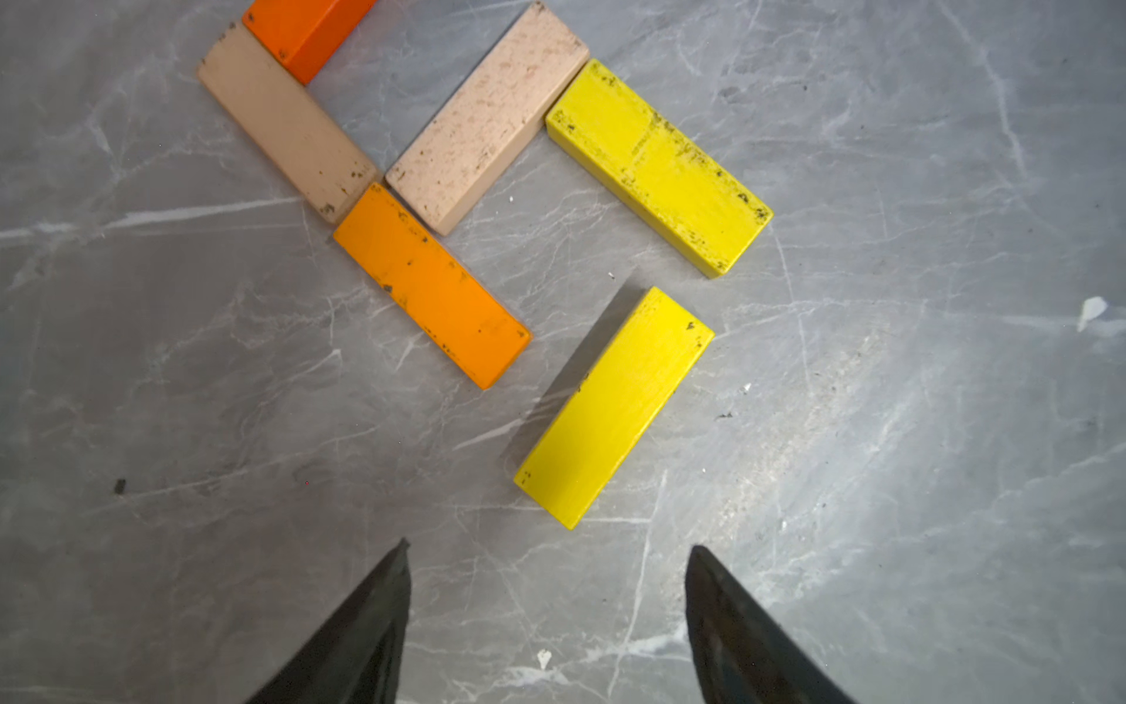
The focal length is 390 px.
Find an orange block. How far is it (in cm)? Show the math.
Pixel: (433, 292)
Opposite edges: (353, 209), (510, 365)
Size in pixels = sqrt((510 - 353)**2 + (365 - 209)**2) = 221 px
Real size ~ 8.7 cm
Distance = focal length * real size / size in pixels = 390 * 8.7 / 221 = 15.4 cm
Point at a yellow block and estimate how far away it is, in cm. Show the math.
Pixel: (614, 406)
Opposite edges: (540, 505), (684, 309)
Size in pixels = sqrt((684 - 540)**2 + (505 - 309)**2) = 243 px
Real size ~ 8.9 cm
Distance = focal length * real size / size in pixels = 390 * 8.9 / 243 = 14.3 cm
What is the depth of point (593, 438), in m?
0.15
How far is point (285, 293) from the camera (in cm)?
17.8
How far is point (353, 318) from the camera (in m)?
0.17
